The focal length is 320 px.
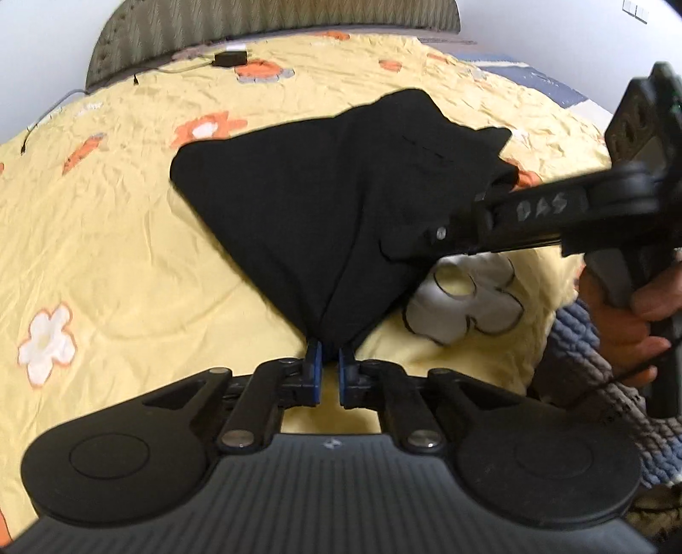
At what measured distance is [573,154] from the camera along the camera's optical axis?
0.374m

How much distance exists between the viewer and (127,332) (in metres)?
0.169

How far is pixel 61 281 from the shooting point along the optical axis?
18.9 centimetres

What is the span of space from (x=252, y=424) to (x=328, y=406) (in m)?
0.094

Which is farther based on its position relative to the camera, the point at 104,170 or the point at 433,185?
the point at 104,170

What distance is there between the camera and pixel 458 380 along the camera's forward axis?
8.7 cm

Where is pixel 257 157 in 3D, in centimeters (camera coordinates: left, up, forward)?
(6.6, 10.1, 26.6)

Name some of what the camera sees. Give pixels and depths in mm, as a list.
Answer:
- black pants (323,204): 234 mm
- bed (106,238): 220 mm

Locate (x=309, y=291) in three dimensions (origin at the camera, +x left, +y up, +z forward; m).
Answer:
(0.013, -0.012, 0.186)

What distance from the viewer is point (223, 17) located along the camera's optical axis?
84.6 centimetres

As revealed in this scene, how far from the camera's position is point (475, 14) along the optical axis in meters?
1.405

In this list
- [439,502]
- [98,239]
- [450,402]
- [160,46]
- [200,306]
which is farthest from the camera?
[160,46]

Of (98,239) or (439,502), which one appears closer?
(439,502)

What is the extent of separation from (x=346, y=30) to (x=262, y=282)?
144.7 centimetres

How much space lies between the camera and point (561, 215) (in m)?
0.102

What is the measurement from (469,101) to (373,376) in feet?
1.737

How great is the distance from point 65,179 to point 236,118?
240 mm

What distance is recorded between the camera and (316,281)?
191mm
